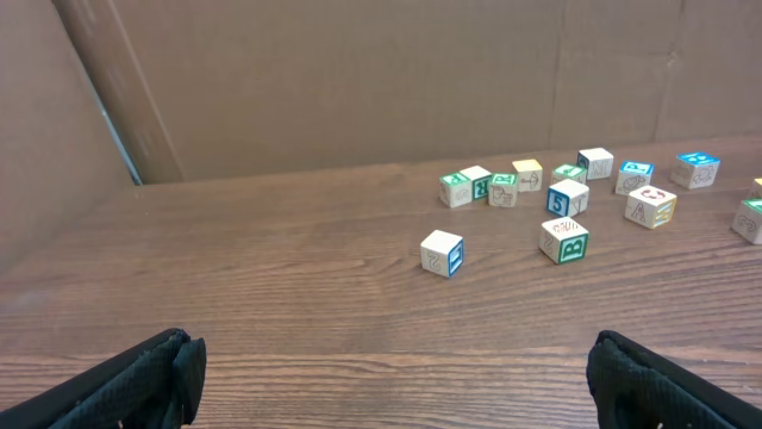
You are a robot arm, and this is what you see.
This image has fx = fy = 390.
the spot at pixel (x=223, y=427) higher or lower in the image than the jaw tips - lower
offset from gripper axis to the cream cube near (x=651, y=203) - right by 26.9 centimetres, down by 8.5 centimetres
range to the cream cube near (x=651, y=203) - 38.2 centimetres
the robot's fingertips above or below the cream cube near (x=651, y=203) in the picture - below
